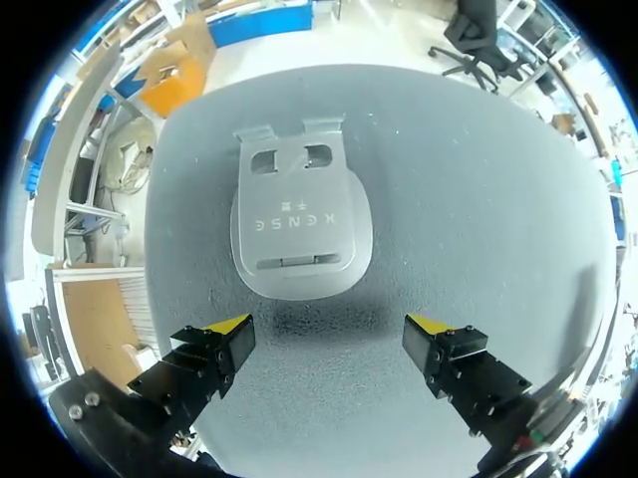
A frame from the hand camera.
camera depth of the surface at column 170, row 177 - 5 inches
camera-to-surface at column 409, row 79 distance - 5 inches
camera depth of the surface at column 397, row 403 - 5 inches
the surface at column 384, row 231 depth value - 5 inches
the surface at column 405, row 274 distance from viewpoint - 5 inches
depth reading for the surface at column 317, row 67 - 5 inches
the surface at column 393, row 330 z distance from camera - 5 inches
